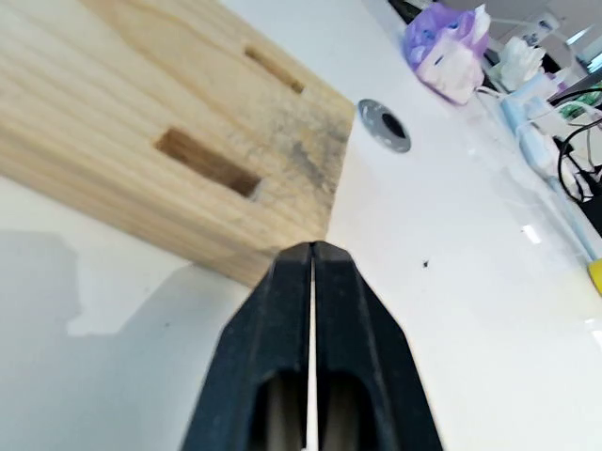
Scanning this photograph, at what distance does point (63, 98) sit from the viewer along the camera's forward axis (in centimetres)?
8.8

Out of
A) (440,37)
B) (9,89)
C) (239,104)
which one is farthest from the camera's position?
(440,37)

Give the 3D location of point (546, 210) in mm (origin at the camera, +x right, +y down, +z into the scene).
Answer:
(348, -41, 410)

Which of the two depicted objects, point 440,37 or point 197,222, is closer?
point 197,222

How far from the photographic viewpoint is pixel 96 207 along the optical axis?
0.095 metres

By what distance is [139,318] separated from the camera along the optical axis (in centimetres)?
9.3

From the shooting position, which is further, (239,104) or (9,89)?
(239,104)

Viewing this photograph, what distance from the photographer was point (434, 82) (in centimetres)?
37.5

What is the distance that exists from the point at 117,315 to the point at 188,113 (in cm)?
7.6

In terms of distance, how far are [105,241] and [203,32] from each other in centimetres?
10.5

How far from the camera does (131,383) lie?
0.083 meters

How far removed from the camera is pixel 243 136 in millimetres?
118

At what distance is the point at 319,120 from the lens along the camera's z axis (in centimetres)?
15.0

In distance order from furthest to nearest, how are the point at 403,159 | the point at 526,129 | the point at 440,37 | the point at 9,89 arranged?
the point at 526,129 → the point at 440,37 → the point at 403,159 → the point at 9,89

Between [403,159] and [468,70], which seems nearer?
[403,159]

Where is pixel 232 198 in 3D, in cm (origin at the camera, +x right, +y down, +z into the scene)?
(-2.6, -1.5, 10.3)

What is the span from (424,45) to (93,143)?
0.403 metres

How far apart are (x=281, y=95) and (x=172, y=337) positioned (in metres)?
0.120

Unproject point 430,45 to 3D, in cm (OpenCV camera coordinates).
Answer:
(15.4, -23.9, 35.1)

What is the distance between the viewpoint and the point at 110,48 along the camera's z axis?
4.10 inches

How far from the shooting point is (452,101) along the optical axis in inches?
15.78

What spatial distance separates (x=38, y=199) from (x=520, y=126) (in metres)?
0.646

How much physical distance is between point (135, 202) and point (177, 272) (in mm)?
29
